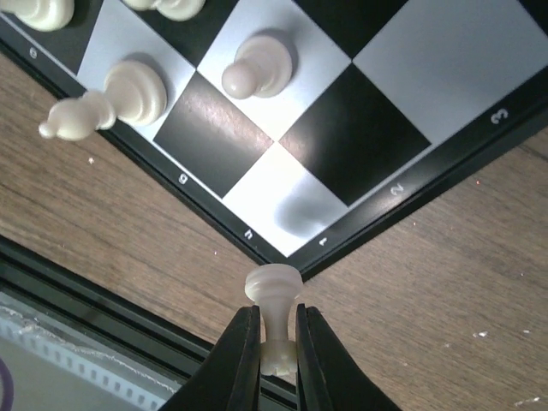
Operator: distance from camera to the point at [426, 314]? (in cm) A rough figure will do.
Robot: I'd estimate 14 cm.
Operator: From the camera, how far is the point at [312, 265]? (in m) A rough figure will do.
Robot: 0.13 m from the camera.
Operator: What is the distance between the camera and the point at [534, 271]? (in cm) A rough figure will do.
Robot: Depth: 12 cm.
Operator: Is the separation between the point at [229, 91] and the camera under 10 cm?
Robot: yep
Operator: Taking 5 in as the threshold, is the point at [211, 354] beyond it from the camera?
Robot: nope
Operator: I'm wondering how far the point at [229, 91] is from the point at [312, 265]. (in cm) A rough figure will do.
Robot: I get 7 cm.
